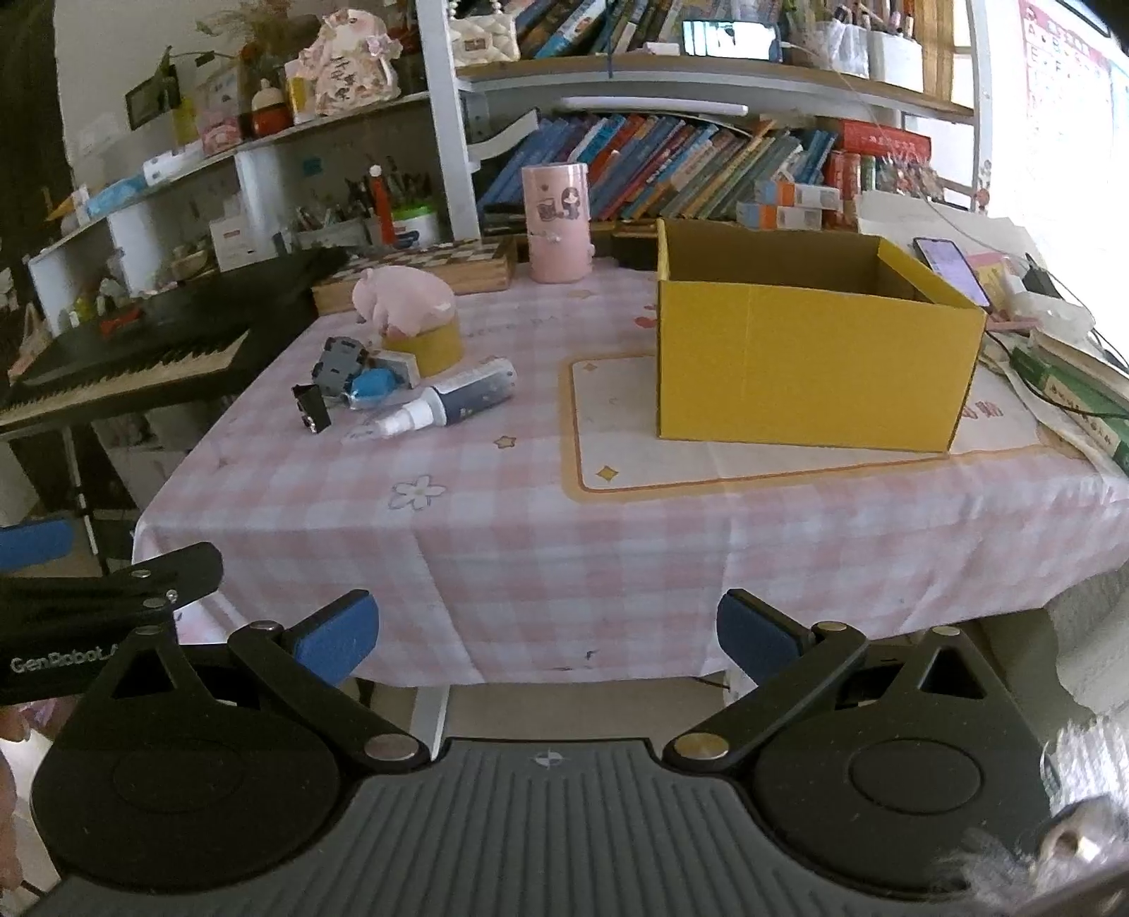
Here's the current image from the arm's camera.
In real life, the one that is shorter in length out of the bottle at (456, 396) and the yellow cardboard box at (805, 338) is the bottle.
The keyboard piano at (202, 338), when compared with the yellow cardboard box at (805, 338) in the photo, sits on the left.
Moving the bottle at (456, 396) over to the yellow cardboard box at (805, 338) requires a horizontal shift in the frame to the right.
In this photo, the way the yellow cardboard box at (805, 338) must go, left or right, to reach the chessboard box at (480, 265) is left.
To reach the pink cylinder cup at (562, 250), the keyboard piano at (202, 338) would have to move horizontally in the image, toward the right.
